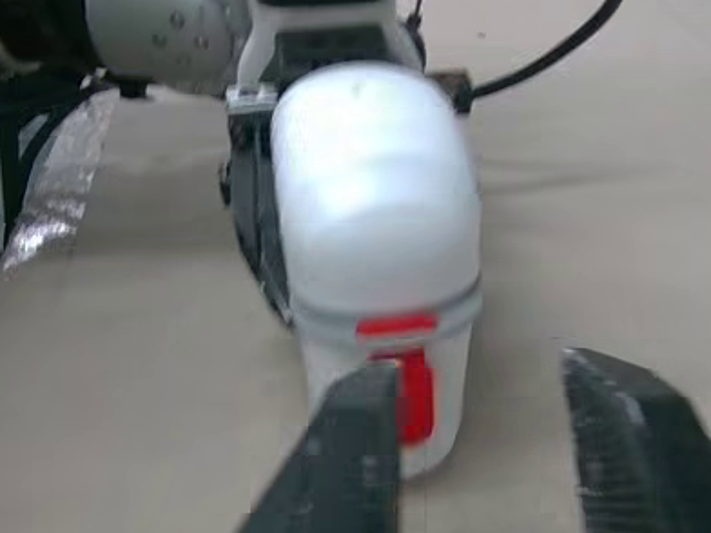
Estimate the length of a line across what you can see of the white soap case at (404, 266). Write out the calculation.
True size ~ 4.2 cm
Endpoints: (287, 281), (479, 258)
Size in the image = sqrt((479 - 287)**2 + (281 - 258)**2) = 193 px
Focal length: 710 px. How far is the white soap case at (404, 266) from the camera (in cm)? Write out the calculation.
Depth = focal length * true size / size in the image = 710 * 4.2 / 193 = 15.5 cm
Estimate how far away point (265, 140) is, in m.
0.220
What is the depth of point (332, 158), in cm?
14.9
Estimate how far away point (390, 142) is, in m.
0.150
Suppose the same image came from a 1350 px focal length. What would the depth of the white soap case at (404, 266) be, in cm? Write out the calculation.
Depth = focal length * true size / size in the image = 1350 * 4.2 / 193 = 29.4 cm
